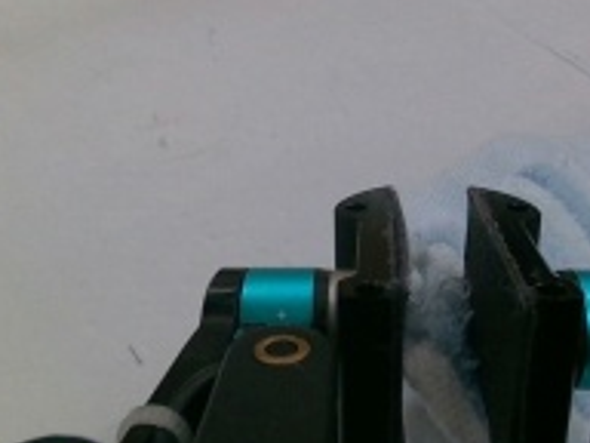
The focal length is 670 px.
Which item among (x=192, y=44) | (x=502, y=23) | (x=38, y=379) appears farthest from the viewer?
(x=502, y=23)

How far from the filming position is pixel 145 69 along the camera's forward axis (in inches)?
8.84

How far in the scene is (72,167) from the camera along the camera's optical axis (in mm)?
191

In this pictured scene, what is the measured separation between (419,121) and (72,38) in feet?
0.398

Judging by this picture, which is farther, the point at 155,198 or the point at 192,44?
the point at 192,44

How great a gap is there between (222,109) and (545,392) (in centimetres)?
15.7

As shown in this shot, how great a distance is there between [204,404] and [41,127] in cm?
15.3

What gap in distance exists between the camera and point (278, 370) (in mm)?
66

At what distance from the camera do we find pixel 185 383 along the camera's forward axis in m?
0.072

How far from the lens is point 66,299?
0.528ft

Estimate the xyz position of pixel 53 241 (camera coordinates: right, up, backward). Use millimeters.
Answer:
(-59, -5, -173)

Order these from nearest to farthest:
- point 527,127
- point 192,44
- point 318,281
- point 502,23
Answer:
point 318,281 < point 527,127 < point 192,44 < point 502,23

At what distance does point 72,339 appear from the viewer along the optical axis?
0.154 metres

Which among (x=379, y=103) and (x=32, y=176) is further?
(x=379, y=103)

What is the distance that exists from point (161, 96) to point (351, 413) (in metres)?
0.157

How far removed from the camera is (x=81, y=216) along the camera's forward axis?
0.179 metres

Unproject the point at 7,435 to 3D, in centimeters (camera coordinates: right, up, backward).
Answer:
(-5.6, -4.2, -13.9)

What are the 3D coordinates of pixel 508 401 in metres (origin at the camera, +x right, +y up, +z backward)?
(0.025, -0.021, -0.077)

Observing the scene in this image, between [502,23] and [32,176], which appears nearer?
[32,176]

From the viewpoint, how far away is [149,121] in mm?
207

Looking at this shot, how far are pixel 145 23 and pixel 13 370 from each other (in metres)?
0.140

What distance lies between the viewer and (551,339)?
0.240ft
